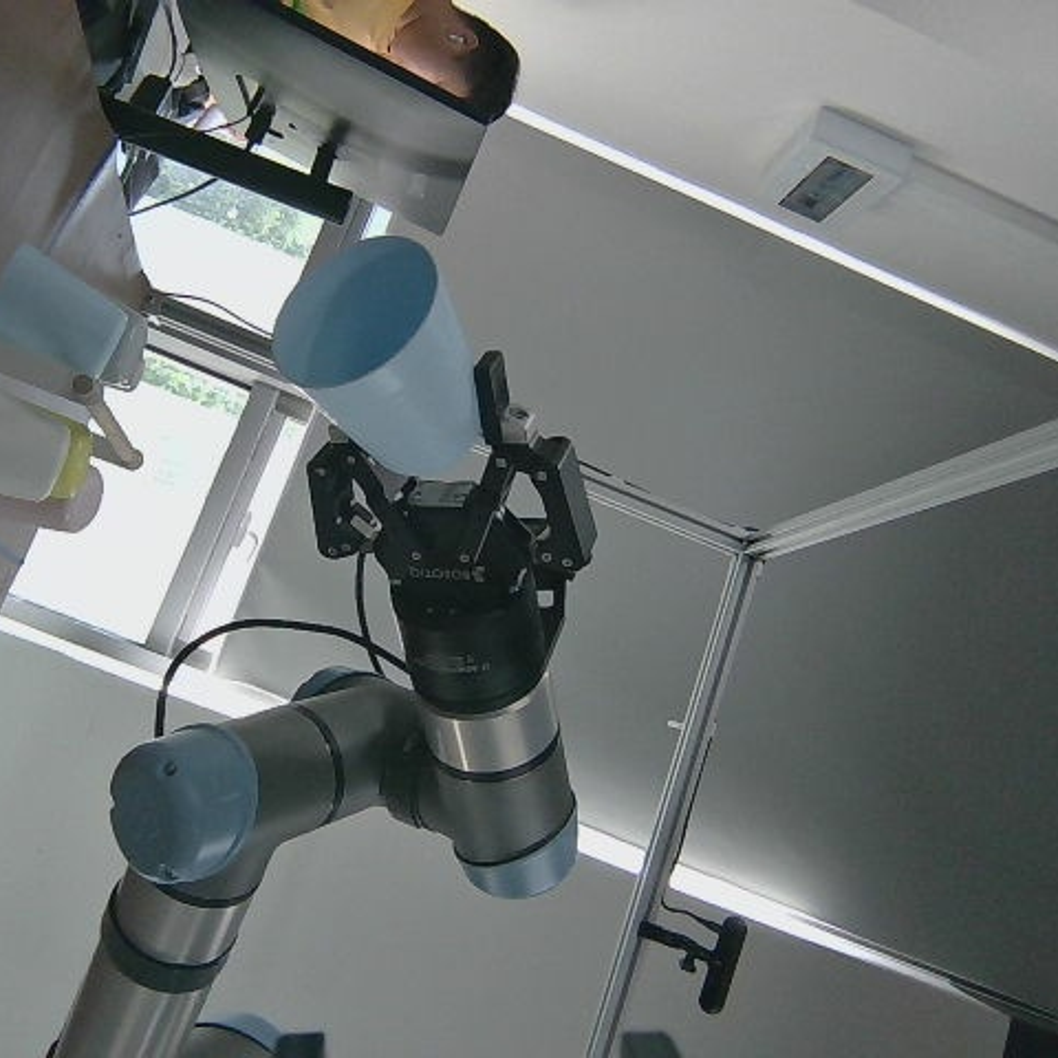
1. How wide should I open the fingers to get around the white cup at pixel (371, 340)? Roughly is fine.
8 cm
2. Please estimate the real-world length of the white cup at pixel (371, 340), taking its longest visible dimension. Roughly is fine.
11 cm
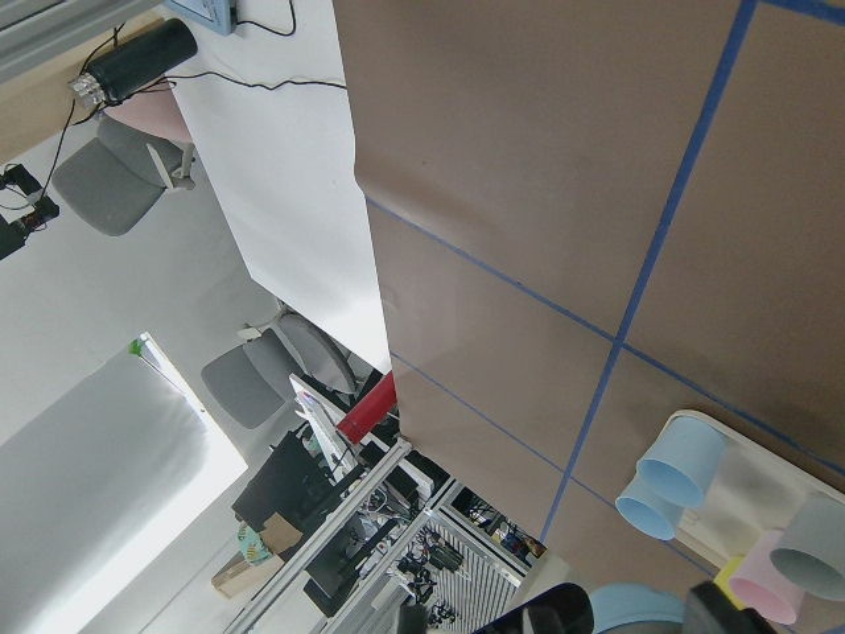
3. Please estimate the real-world length of the blue cup at pixel (679, 465), taking its longest visible dimension. Roughly is fine.
10 cm
